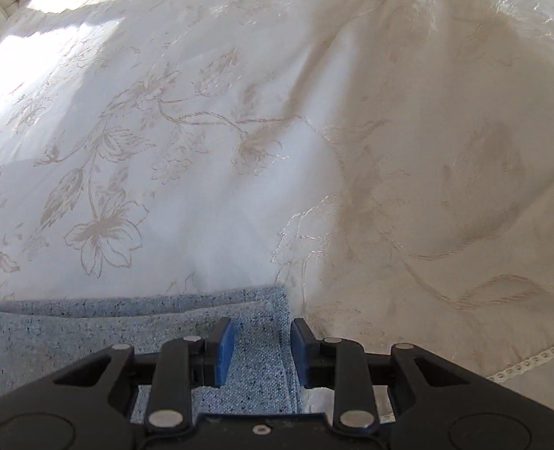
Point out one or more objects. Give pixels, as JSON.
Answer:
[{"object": "lace edging", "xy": [551, 351]}]

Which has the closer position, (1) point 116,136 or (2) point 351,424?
(2) point 351,424

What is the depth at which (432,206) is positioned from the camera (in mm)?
142

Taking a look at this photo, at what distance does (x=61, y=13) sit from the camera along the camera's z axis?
0.69 m

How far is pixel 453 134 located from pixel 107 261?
0.687ft

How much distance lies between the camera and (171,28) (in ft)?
1.08

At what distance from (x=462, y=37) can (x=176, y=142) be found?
0.20 m

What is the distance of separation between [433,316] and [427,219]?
0.04 m

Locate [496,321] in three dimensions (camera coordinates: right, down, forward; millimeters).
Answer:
(92, 38, 109)

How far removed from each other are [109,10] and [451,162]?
0.72m

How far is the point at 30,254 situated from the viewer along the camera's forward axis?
20.5cm

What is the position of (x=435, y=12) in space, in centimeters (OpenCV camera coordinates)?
(10.3, -14.0, 16.1)

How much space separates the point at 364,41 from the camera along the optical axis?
20.1 centimetres

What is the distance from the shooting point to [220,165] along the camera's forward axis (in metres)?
0.20

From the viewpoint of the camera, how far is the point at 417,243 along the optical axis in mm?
142

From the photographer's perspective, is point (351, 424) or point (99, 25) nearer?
point (351, 424)

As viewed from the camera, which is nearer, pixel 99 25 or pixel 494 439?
pixel 494 439

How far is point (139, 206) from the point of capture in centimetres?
19.7
